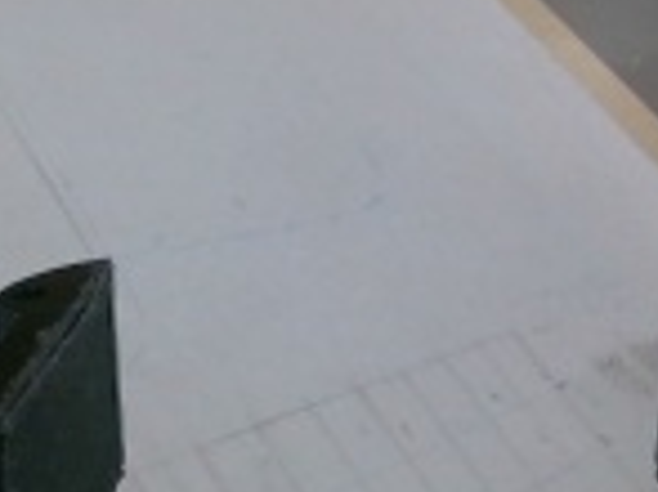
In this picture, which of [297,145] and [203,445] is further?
[297,145]

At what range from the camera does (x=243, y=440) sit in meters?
0.242

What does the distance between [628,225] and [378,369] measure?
0.635 feet

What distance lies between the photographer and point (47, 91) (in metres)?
0.297

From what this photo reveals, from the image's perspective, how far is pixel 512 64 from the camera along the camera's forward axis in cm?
49.1

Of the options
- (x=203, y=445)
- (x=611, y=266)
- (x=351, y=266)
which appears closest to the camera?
(x=203, y=445)

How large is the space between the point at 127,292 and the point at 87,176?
4.3 cm

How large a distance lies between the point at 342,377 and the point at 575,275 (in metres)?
0.142

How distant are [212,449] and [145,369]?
0.027m

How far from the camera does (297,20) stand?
16.18 inches

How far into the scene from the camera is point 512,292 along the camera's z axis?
0.351 meters

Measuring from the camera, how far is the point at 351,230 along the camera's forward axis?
1.071 ft

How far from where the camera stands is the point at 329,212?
32.7 cm

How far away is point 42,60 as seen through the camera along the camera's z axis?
306 millimetres

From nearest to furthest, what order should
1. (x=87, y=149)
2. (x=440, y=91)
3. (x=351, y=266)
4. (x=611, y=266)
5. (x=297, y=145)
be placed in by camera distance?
(x=87, y=149) < (x=351, y=266) < (x=297, y=145) < (x=611, y=266) < (x=440, y=91)

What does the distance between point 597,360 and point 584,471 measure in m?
0.058

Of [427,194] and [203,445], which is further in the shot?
[427,194]

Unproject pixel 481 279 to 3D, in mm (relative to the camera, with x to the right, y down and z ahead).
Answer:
(53, 12, 346)

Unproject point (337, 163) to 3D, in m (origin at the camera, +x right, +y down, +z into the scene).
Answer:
(0.003, -0.029, 0.351)

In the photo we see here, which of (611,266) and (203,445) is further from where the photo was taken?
(611,266)

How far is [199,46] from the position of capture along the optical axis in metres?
0.358

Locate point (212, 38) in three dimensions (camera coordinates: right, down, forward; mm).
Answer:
(-44, -78, 366)
